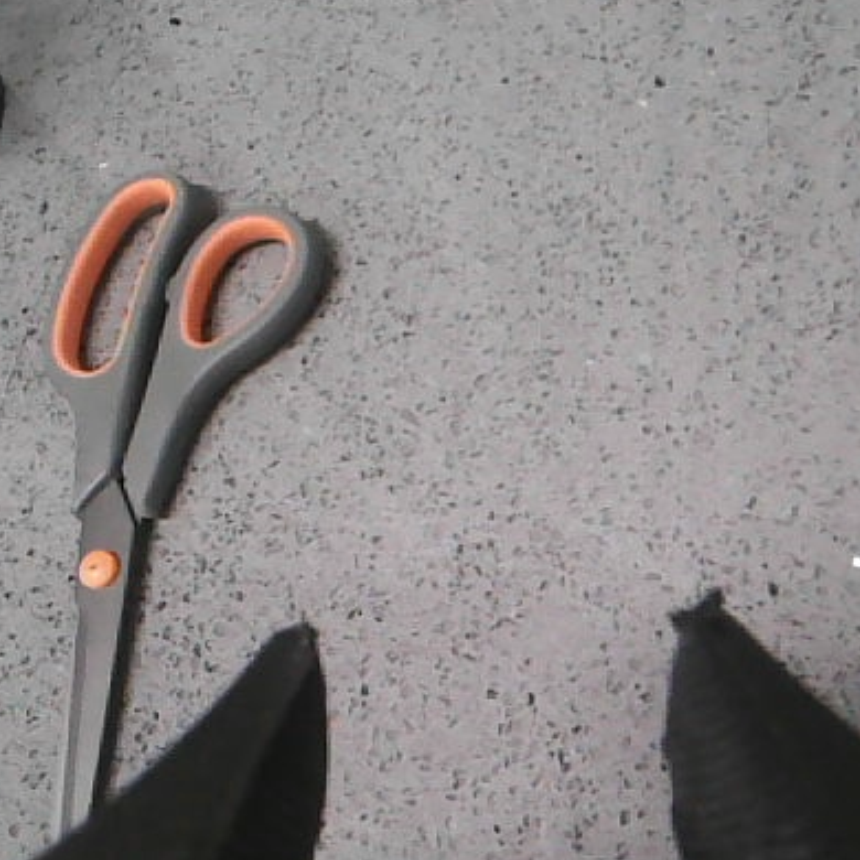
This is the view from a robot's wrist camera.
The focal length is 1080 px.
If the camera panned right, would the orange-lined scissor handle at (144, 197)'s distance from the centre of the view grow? yes
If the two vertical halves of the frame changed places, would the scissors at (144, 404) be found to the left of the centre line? no
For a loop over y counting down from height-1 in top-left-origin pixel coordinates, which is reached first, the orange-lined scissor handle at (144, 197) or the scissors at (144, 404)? the scissors
